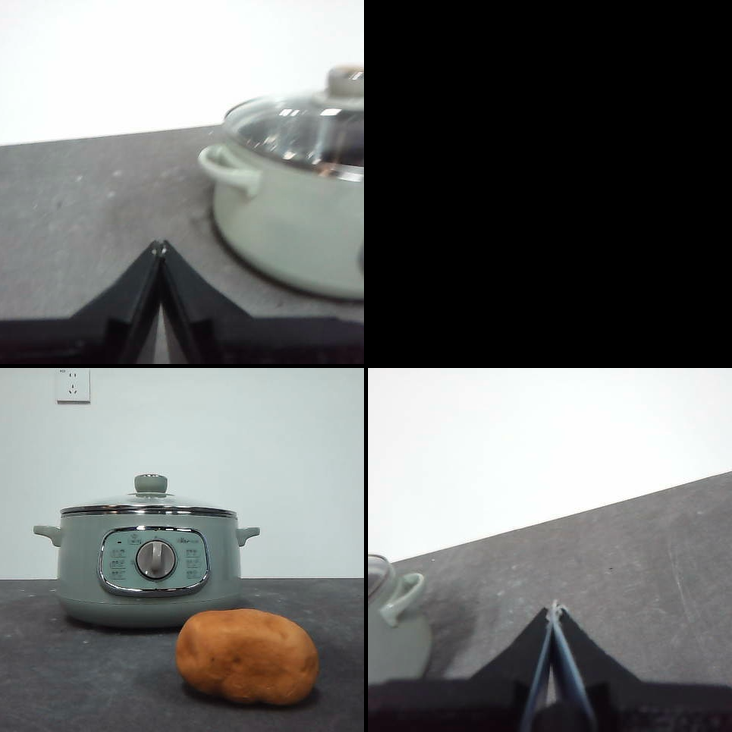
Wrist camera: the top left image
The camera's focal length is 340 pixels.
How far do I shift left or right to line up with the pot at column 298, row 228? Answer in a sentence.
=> The lateral shift required before the jaws line up with the pot at column 298, row 228 is 12.0 centimetres right.
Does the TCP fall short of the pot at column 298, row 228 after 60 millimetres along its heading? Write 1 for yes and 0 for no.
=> 1
